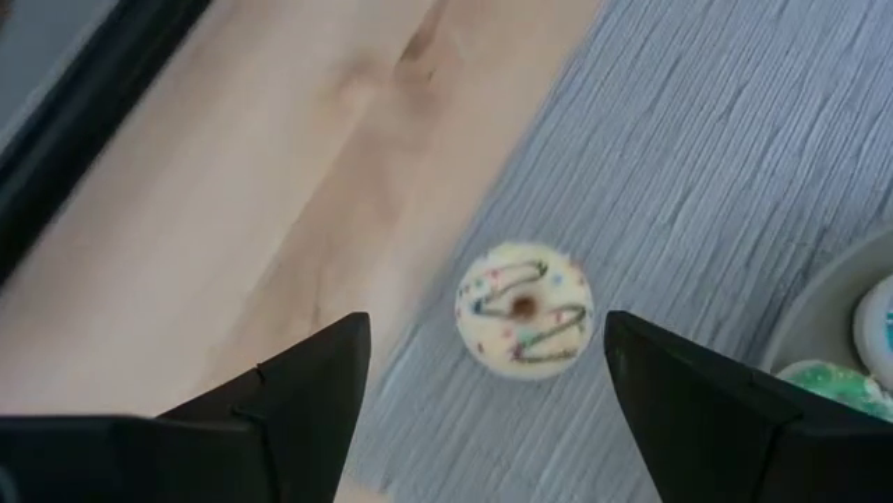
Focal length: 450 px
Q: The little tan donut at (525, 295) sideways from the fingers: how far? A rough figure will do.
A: Right: 16 millimetres.
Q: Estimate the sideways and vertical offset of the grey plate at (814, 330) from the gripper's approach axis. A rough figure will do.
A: Right: 119 millimetres, then down: 24 millimetres.
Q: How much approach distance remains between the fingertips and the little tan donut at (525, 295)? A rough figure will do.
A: 48 millimetres.
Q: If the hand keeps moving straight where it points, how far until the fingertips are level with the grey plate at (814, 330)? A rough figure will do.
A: 45 millimetres.
